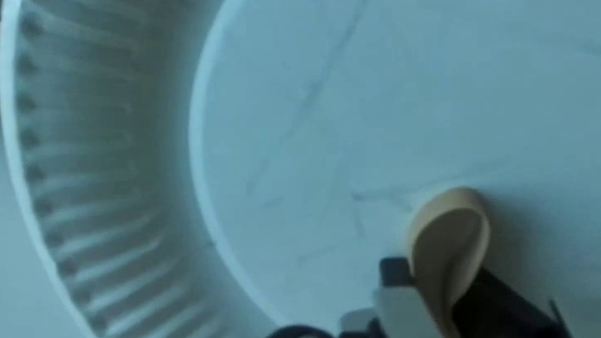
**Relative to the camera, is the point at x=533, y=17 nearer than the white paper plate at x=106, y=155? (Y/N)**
Y.

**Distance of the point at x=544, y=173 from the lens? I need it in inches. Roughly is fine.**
6in.

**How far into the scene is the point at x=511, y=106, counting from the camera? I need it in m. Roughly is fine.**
0.15m.

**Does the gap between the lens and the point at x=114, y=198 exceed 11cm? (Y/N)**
Y.

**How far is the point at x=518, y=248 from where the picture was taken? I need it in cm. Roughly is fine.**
16cm.

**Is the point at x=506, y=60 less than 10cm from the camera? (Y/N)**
N.

